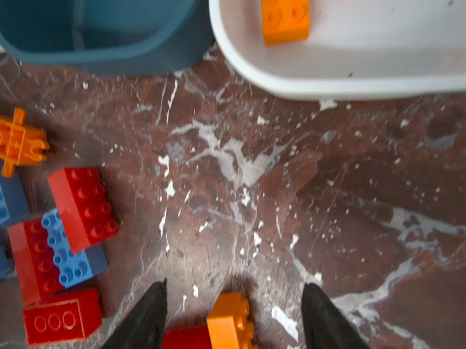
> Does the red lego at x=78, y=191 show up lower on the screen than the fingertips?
no
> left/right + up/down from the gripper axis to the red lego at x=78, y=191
left 4.8 inches and down 0.8 inches
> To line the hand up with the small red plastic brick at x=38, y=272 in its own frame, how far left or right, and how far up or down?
left 6.4 inches and down 3.3 inches
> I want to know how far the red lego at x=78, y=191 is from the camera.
about 7.6 inches
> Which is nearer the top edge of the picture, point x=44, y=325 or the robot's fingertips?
the robot's fingertips
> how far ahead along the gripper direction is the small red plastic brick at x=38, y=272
about 3.1 inches
